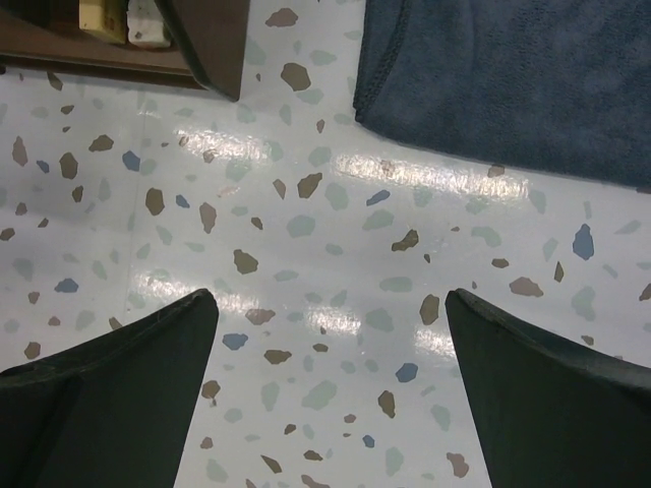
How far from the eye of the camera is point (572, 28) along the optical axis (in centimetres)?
22.6

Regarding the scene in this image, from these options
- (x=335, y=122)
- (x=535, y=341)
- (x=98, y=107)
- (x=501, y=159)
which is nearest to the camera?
(x=535, y=341)

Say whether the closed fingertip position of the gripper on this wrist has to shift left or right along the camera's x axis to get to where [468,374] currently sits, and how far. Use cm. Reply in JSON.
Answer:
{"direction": "right", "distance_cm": 4.4}

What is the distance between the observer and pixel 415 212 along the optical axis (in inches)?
10.19

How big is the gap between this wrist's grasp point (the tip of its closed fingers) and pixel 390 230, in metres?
0.123

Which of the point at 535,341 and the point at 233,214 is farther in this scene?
the point at 233,214

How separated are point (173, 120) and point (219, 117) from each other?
0.109 feet

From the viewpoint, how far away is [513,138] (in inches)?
9.14

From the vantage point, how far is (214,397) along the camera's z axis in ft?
0.950

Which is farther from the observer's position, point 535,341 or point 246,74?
point 246,74

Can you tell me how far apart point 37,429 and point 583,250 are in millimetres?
276

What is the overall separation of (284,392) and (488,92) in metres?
0.237

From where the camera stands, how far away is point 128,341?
9.3 centimetres

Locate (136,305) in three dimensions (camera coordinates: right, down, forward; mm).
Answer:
(-144, 41, 291)

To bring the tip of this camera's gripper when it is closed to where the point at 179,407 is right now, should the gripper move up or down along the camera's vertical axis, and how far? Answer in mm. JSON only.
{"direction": "down", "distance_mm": 28}

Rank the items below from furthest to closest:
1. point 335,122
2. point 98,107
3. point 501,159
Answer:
point 98,107, point 335,122, point 501,159

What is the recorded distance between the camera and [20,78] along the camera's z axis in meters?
0.285

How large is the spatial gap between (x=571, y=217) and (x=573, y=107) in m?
0.065

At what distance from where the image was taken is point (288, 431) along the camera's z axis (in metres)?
0.285

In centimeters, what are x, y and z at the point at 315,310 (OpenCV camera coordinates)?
(-1.2, 4.1, 27.4)

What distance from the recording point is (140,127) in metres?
0.277

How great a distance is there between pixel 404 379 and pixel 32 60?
1.115 feet

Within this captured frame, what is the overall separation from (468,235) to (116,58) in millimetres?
236

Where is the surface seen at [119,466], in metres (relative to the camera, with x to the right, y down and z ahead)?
(-0.045, 0.046, 0.084)

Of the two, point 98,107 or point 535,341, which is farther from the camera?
point 98,107

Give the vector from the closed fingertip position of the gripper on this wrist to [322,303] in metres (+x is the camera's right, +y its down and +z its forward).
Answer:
(-0.006, 0.018, 0.123)

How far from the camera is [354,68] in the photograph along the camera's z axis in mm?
255
